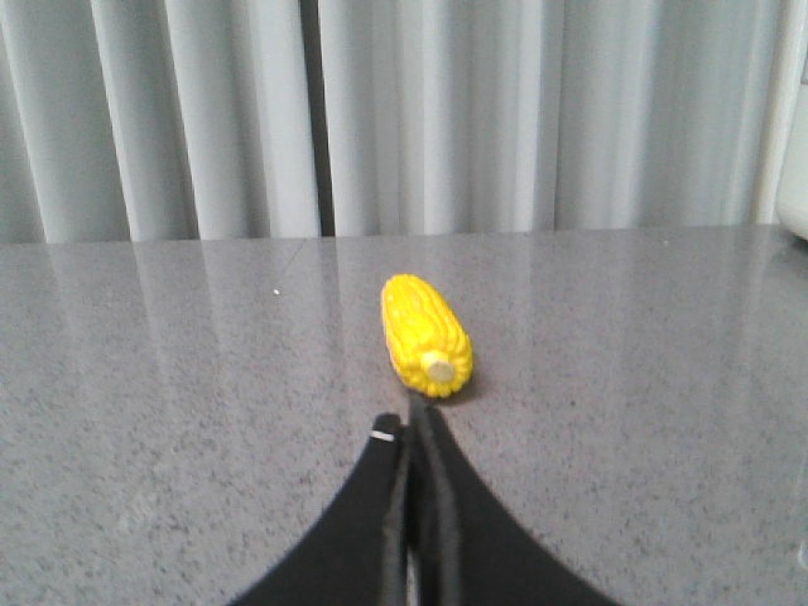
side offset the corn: right 1 cm
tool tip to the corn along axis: 24 cm
